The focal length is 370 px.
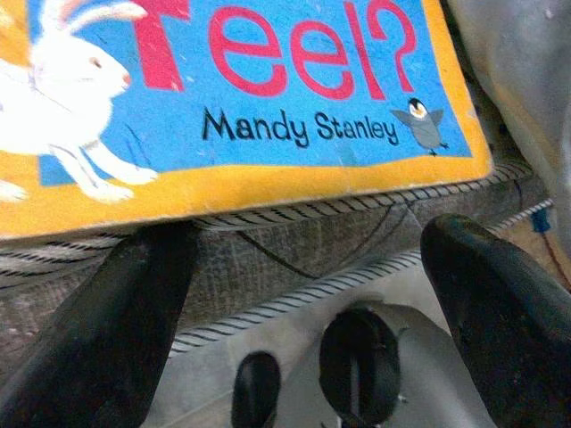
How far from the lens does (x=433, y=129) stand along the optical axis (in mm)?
120

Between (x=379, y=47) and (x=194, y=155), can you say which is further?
(x=379, y=47)

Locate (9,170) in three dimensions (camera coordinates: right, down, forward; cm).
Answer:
(-5.1, -0.8, 6.6)

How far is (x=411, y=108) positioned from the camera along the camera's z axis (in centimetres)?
11.7

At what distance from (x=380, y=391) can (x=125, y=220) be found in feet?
0.821

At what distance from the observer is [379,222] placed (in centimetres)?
14.9

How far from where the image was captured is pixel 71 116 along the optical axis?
7.1 cm

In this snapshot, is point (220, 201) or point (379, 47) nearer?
point (220, 201)

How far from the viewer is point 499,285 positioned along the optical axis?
0.221 feet

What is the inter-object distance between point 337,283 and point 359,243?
0.025 metres

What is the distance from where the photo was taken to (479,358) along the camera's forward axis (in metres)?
0.074

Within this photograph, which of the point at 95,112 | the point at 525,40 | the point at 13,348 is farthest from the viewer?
the point at 525,40

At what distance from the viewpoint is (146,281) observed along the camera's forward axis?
6.8cm

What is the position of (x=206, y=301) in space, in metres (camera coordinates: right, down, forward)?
(-0.028, 0.031, 0.126)

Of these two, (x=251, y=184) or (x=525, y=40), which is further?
(x=525, y=40)

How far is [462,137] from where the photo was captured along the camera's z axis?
126mm

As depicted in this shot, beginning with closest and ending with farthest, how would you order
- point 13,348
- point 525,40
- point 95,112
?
point 95,112
point 13,348
point 525,40

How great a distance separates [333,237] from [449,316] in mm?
61

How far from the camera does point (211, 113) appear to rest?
8.4 cm

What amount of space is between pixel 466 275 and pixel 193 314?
0.089m

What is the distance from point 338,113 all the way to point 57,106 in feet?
0.219

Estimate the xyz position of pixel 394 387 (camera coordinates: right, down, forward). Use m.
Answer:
(0.076, 0.125, 0.259)

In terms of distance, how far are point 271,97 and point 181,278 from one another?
0.162ft
